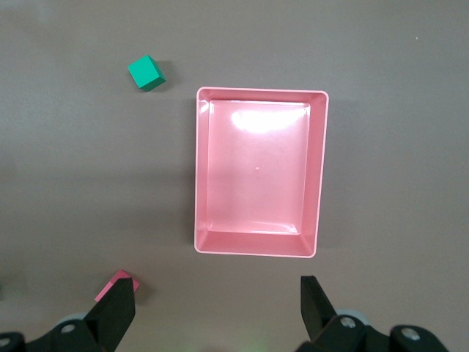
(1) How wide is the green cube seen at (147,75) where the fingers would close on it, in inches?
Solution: Approximately 2.1 inches.
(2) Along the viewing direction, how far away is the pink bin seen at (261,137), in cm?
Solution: Roughly 62.3 centimetres from the viewpoint.
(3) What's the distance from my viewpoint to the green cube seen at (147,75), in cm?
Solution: About 55.9 centimetres from the camera.
